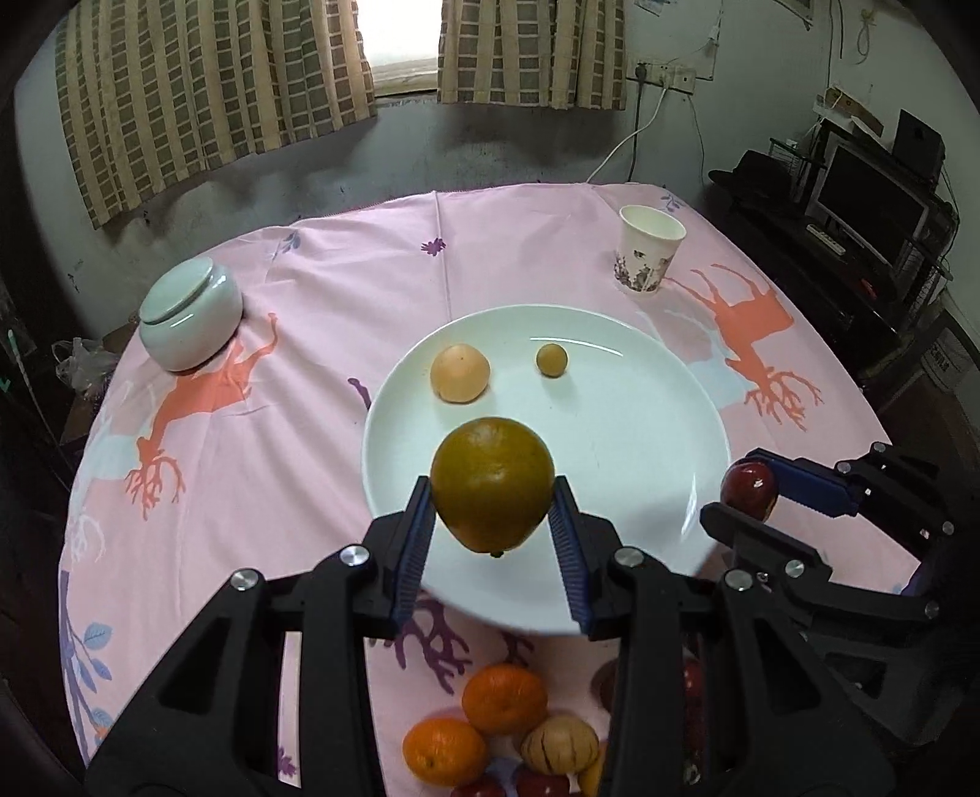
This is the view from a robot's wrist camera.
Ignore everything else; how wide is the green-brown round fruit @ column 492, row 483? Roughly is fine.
38mm
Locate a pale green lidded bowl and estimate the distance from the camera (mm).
column 188, row 319, 289mm
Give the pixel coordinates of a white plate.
column 644, row 441
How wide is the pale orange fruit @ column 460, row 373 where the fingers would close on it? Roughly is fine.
46mm
